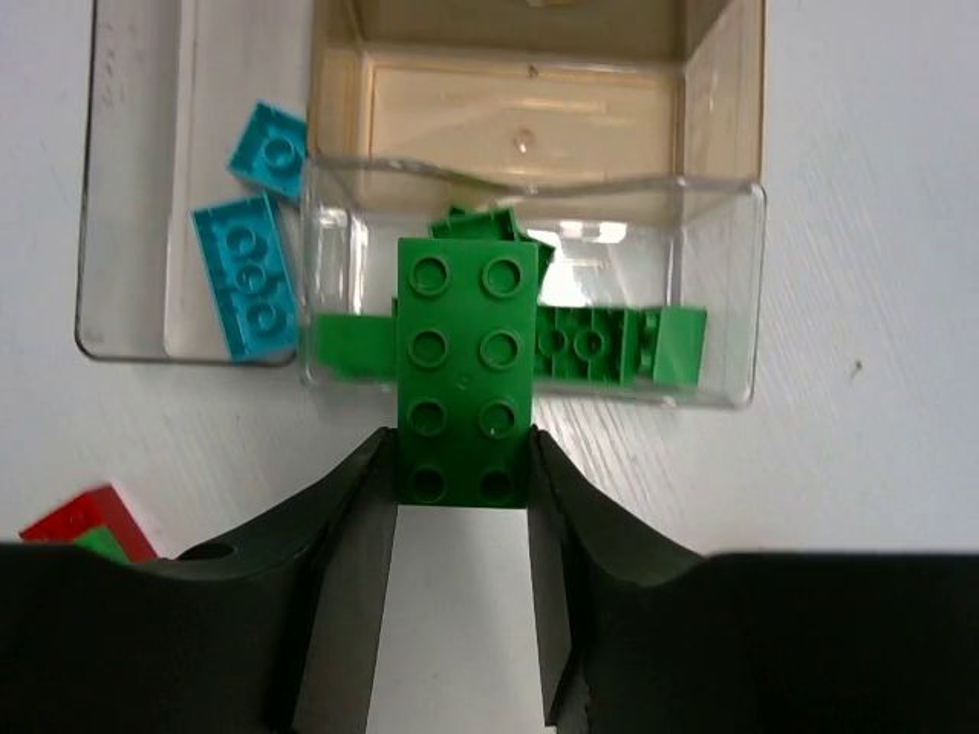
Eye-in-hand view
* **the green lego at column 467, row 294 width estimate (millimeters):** 30
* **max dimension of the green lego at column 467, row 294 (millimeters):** 60
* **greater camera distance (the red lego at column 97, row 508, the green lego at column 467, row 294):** red lego
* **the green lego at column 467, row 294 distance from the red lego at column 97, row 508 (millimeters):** 205
